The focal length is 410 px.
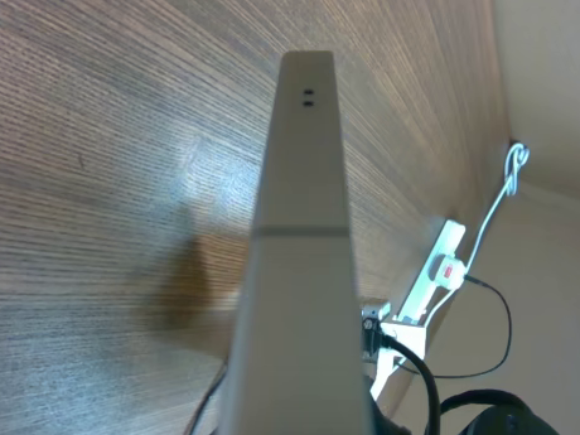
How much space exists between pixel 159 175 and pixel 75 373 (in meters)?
0.112

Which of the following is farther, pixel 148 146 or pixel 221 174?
pixel 221 174

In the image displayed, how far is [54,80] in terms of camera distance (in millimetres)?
156

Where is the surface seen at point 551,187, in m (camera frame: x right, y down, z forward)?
(0.599, -0.069, 0.901)

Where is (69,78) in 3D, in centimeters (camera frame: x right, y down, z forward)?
(-8.4, -5.3, 16.0)

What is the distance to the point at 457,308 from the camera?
986 millimetres

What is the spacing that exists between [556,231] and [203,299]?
92.9 centimetres

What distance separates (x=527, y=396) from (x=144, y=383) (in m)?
0.927

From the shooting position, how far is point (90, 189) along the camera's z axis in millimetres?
183

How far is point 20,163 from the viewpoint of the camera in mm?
158

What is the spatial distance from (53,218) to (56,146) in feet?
0.102

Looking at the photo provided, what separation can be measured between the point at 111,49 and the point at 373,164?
0.259 m

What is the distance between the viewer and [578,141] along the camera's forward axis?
2.140 feet

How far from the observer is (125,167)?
0.192 meters

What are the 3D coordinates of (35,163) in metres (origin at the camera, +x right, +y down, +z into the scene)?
(-0.098, -0.021, 0.162)

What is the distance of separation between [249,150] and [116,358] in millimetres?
141

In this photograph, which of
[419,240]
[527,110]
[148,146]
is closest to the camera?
[148,146]

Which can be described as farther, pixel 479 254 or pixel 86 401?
pixel 479 254

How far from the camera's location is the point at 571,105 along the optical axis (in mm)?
560

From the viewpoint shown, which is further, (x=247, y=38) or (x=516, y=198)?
(x=516, y=198)

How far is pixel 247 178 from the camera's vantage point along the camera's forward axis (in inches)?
10.09

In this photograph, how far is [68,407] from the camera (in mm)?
222

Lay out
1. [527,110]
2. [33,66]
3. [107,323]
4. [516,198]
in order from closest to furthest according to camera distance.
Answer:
1. [33,66]
2. [107,323]
3. [527,110]
4. [516,198]
